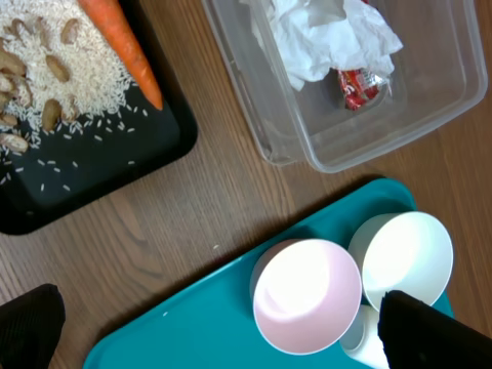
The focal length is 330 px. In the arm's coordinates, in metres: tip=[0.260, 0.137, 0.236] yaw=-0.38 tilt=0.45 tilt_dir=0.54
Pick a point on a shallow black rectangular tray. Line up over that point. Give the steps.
Shallow black rectangular tray: at (19, 208)
Where the gripper would land: (152, 193)
Offset right in the picture ≈ -0.118 m
Offset up in the picture ≈ -0.010 m
Picture right, in the arm's axes = (cos(yaw), sin(yaw)) = (cos(-0.38), sin(-0.38)) = (0.929, -0.371)
Picture up, in the arm's axes = (-sin(yaw), cos(yaw)) = (0.371, 0.929)
Move = offset right × picture right + offset up × picture up = -0.118 × (0.929, -0.371) + (-0.010) × (0.371, 0.929) = (-0.113, 0.034) m
New position = tip + move = (0.260, 0.137) + (-0.113, 0.034) = (0.147, 0.171) m
Length of the move = √((-0.113)² + 0.034²) = 0.118 m
Lined up before moving (within 0.02 m)? 0.118 ≥ 0.02, so no
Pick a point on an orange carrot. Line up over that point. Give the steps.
Orange carrot: at (104, 21)
Where the gripper would land: (152, 193)
Offset right in the picture ≈ -0.040 m
Offset up in the picture ≈ 0.150 m
Picture right, in the arm's axes = (cos(yaw), sin(yaw)) = (cos(-0.38), sin(-0.38)) = (0.929, -0.371)
Picture up, in the arm's axes = (-sin(yaw), cos(yaw)) = (0.371, 0.929)
Move = offset right × picture right + offset up × picture up = -0.040 × (0.929, -0.371) + 0.150 × (0.371, 0.929) = (0.018, 0.154) m
New position = tip + move = (0.260, 0.137) + (0.018, 0.154) = (0.278, 0.291) m
Length of the move = √(0.018² + 0.154²) = 0.155 m
Lined up before moving (within 0.02 m)? 0.155 ≥ 0.02, so no
